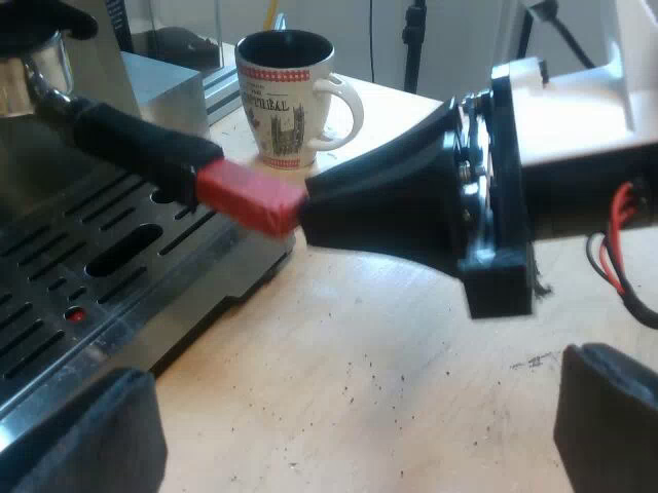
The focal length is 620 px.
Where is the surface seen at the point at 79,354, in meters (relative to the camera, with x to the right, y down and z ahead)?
(-0.131, 0.047, 0.319)

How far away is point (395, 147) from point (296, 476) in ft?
0.583

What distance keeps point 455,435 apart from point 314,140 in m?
0.293

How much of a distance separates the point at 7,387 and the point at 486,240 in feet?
0.763

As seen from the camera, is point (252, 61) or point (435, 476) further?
point (252, 61)

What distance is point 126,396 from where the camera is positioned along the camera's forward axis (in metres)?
0.104

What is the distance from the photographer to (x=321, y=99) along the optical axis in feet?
1.683

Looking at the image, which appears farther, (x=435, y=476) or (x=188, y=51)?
(x=188, y=51)

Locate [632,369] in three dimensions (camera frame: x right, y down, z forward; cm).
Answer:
(4.8, 1.7, 10.2)

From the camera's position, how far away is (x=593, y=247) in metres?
0.480

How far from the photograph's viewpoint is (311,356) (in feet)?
1.274

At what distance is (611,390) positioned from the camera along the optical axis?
0.097m

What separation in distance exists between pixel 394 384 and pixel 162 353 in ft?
0.449

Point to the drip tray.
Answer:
(73, 271)

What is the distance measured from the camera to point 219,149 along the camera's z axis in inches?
11.32

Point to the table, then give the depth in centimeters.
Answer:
(360, 348), 39.5 centimeters

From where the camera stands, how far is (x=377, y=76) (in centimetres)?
132.3

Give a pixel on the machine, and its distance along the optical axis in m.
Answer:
(103, 45), 0.421 m

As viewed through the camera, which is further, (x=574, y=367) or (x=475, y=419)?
(x=475, y=419)

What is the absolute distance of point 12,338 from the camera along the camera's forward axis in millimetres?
322
